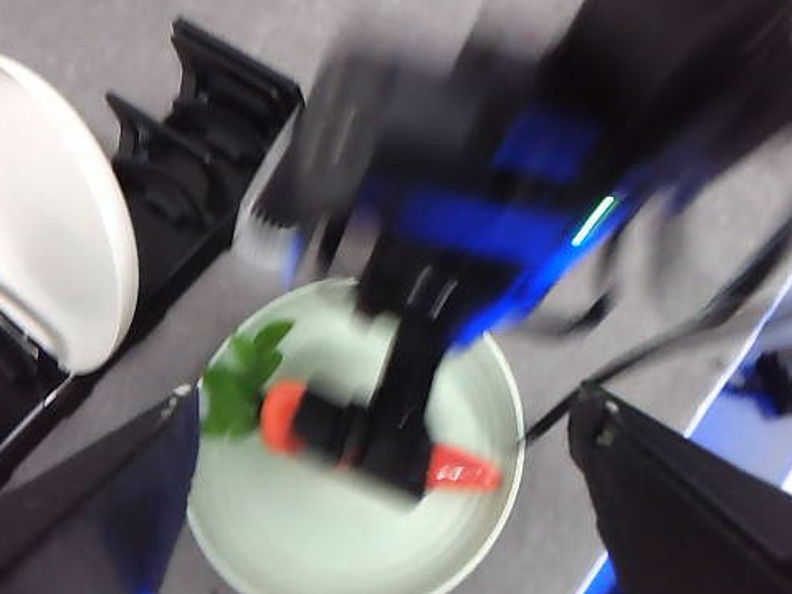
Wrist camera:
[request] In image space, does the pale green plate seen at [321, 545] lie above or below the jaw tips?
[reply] The pale green plate seen at [321, 545] appears below the jaw tips in the frame.
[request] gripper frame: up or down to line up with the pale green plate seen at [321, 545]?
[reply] It's down in the gripper's frame.
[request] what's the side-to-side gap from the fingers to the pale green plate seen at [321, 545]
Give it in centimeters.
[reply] 3.7 cm to the left.
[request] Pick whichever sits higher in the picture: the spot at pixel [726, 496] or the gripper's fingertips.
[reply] In the picture, the gripper's fingertips appear higher than the spot at pixel [726, 496].
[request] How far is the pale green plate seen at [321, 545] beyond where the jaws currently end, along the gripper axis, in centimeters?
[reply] Estimated 22.5 cm.
